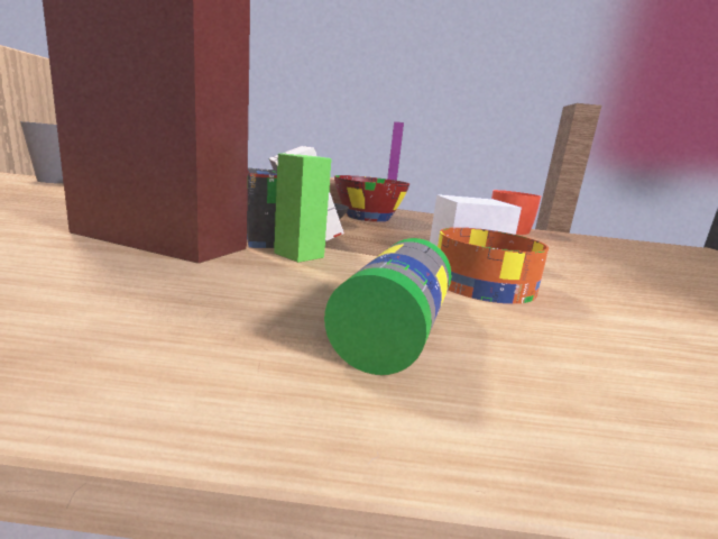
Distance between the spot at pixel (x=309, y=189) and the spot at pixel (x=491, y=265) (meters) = 0.179
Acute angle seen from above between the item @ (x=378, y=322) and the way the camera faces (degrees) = 17
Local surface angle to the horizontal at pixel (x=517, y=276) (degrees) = 90
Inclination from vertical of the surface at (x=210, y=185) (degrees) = 0
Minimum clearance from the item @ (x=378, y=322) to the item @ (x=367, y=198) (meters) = 0.293
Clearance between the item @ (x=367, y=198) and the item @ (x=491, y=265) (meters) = 0.232
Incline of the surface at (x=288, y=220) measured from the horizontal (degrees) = 90
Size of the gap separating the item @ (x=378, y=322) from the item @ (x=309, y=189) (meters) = 0.103
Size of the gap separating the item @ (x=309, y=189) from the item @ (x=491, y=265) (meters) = 0.113
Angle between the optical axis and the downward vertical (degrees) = 73
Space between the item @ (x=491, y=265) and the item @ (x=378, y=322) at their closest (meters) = 0.015
